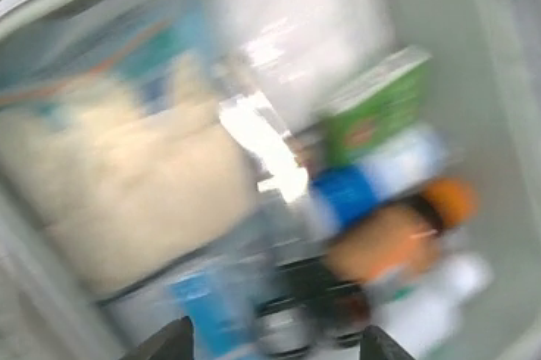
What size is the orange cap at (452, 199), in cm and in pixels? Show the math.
True size ≈ 2.7 cm
Edge pixels: (438, 180), (467, 219)
Apparent size = √((467 - 438)² + (219 - 180)²) = 49 px
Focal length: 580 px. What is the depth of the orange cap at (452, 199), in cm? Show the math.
Distance from the camera = focal length × true size / apparent size = 580 × 2.7 / 49 = 32.0 cm
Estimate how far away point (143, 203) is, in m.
0.237
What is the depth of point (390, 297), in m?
0.300
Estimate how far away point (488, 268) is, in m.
0.354
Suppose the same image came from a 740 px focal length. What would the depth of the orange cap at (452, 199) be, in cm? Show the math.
Distance from the camera = focal length × true size / apparent size = 740 × 2.7 / 49 = 40.8 cm
